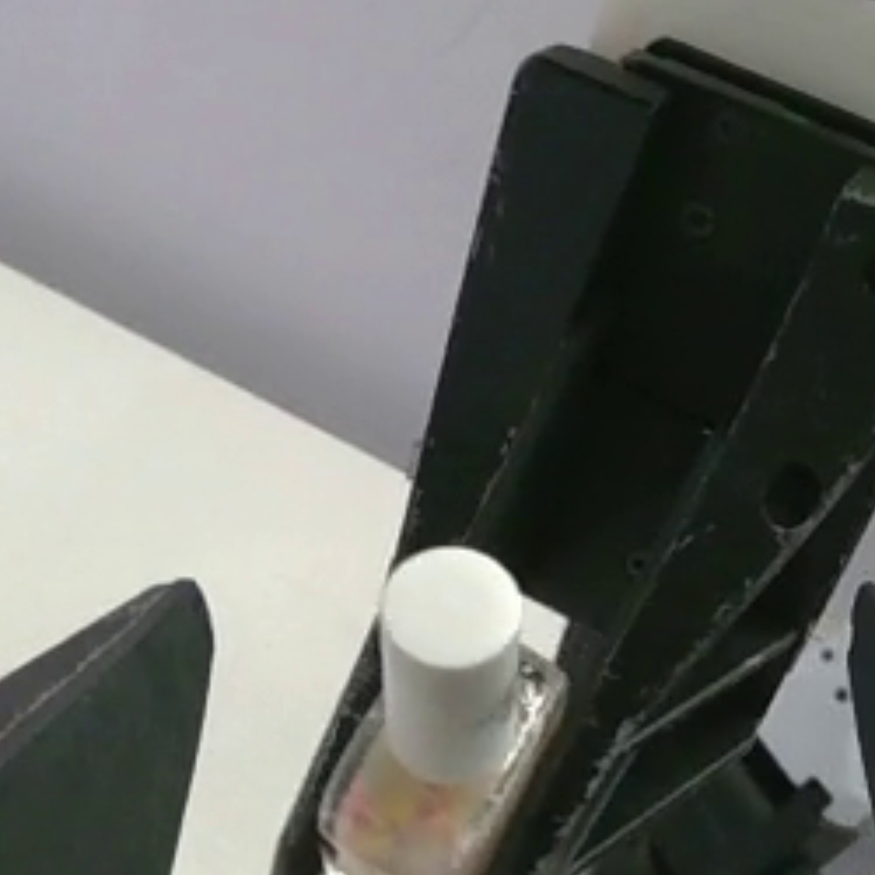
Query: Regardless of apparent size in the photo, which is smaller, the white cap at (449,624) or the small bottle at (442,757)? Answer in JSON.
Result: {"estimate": "white cap"}
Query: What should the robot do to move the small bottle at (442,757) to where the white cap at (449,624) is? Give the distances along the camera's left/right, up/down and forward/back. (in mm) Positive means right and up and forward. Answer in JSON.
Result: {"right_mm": 2, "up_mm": 17, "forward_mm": -14}
